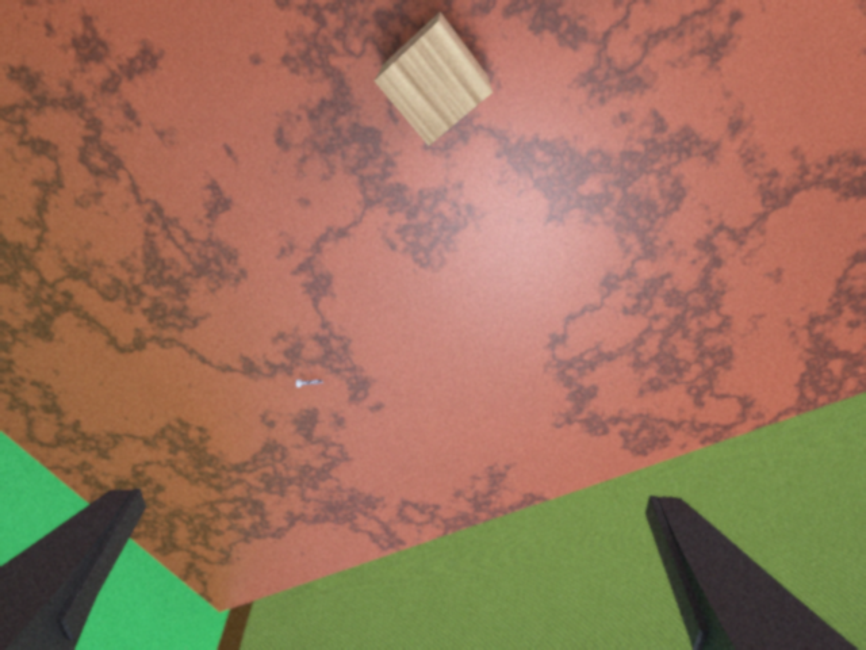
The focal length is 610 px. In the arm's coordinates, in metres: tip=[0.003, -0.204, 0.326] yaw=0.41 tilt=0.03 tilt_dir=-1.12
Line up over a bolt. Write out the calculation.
Bolt: at (307, 382)
Where the gripper would land: (428, 134)
Gap right in the picture ~ -0.097 m
Gap up in the picture ~ -0.204 m
Picture right, in the arm's axes = (cos(yaw), sin(yaw)) = (cos(0.41), sin(0.41)) = (0.917, 0.399)
Picture up, in the arm's axes = (-sin(yaw), cos(yaw)) = (-0.399, 0.917)
Move = gap right * picture right + gap up * picture up = -0.097 * (0.917, 0.399) + (-0.204) * (-0.399, 0.917) = (-0.008, -0.226) m
New position = tip + move = (0.003, -0.204) + (-0.008, -0.226) = (-0.005, -0.430) m
Length of the move = sqrt((-0.008)**2 + (-0.226)**2) = 0.226 m
Lined up already (within 0.02 m)? 0.226 >= 0.02, so no
